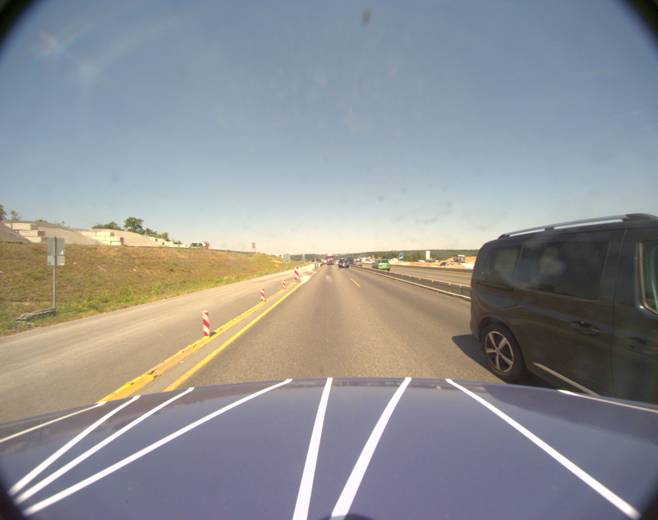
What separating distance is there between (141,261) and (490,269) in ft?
71.5

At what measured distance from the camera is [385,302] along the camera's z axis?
8743mm

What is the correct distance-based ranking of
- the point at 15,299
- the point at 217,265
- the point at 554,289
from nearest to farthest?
the point at 554,289
the point at 15,299
the point at 217,265

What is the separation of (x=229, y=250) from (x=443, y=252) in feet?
122

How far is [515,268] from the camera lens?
273cm

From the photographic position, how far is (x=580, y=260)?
100 inches

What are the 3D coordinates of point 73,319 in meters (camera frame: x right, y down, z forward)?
(-8.70, 1.91, 7.82)

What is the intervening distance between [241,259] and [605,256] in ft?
128

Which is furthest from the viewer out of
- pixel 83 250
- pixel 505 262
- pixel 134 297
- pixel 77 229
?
pixel 77 229

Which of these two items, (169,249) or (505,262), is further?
(169,249)

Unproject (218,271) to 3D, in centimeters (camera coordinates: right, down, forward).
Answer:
(-1217, 100, 2526)

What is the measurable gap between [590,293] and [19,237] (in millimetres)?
38255

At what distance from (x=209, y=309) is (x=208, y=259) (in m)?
21.0

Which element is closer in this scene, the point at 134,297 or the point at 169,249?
the point at 134,297

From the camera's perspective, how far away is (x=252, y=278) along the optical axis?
2406 centimetres

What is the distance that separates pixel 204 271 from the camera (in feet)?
74.9

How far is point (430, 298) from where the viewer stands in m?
9.38

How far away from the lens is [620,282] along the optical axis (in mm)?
2471

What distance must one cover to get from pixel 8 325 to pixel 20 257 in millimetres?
5434

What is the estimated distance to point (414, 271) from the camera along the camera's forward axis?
27.3 m

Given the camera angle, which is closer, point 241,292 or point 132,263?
point 241,292

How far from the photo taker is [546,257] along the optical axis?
264 centimetres

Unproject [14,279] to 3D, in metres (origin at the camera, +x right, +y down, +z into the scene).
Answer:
(-12.87, 0.70, 9.40)
